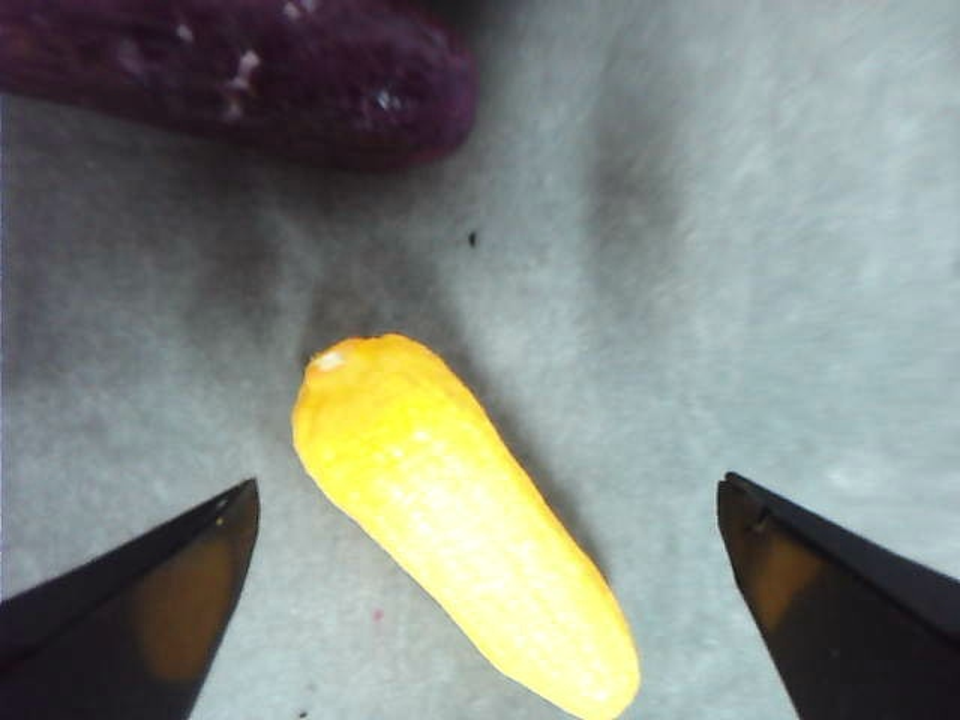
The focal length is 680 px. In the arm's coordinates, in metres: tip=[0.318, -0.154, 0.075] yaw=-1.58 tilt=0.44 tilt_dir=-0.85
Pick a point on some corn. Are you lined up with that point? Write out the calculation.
Corn: at (458, 518)
Spot straight below the gripper: (456, 471)
Gap right in the image ≈ 0.000 m
Gap up in the image ≈ -0.011 m
Image right, in the arm's axes = (cos(yaw), sin(yaw)) = (cos(-1.58), sin(-1.58)) = (-0.009, -1.000)
Image up, in the arm's axes = (-sin(yaw), cos(yaw)) = (1.000, -0.009)
Move = gap right * image right + gap up * image up = 0.000 * (-0.009, -1.000) + (-0.011) * (1.000, -0.009) = (-0.011, 0.000) m
Goal = tip + move = (0.318, -0.154) + (-0.011, 0.000) = (0.307, -0.154) m
Distance to move = sqrt((-0.011)^2 + 0.000^2) = 0.011 m
Lined up (within 0.02 m)? 0.011 < 0.02, so yes
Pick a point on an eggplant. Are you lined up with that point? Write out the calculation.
Eggplant: at (239, 74)
Spot straight below the gripper: (456, 471)
Gap right in the image ≈ -0.044 m
Gap up in the image ≈ 0.085 m
Image right, in the arm's axes = (cos(yaw), sin(yaw)) = (cos(-1.58), sin(-1.58)) = (-0.009, -1.000)
Image up, in the arm's axes = (-sin(yaw), cos(yaw)) = (1.000, -0.009)
Move = gap right * image right + gap up * image up = -0.044 * (-0.009, -1.000) + 0.085 * (1.000, -0.009) = (0.085, 0.043) m
Goal = tip + move = (0.318, -0.154) + (0.085, 0.043) = (0.403, -0.111) m
Distance to move = sqrt(0.085^2 + 0.043^2) = 0.095 m
Lined up (within 0.02 m)? 0.095 >= 0.02, so no
